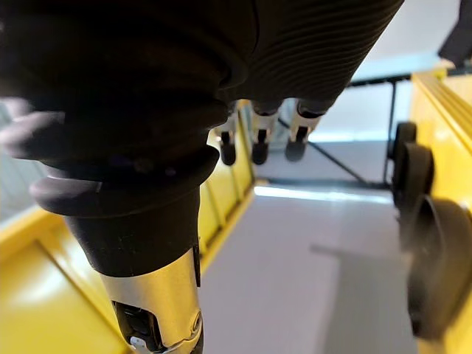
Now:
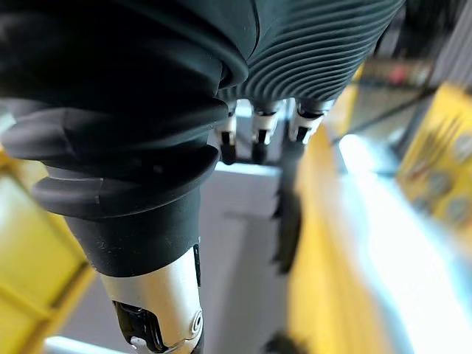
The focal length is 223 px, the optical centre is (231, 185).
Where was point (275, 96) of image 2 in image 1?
on the gripper
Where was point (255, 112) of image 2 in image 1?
on the gripper
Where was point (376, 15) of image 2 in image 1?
on the gripper
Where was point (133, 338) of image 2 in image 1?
on the gripper
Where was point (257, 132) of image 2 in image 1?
on the gripper
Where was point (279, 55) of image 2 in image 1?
on the gripper
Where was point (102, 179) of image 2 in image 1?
on the gripper
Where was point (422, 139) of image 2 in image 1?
out of view
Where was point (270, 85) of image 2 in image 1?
on the gripper
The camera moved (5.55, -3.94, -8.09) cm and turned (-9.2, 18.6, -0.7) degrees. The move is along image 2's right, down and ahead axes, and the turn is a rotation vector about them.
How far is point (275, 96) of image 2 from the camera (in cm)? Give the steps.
Match in image 1: it moves with the camera, so can't triangulate
Estimated depth: about 10.8 cm
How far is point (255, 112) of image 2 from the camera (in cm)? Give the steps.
Match in image 1: it moves with the camera, so can't triangulate
Estimated depth: about 16.1 cm
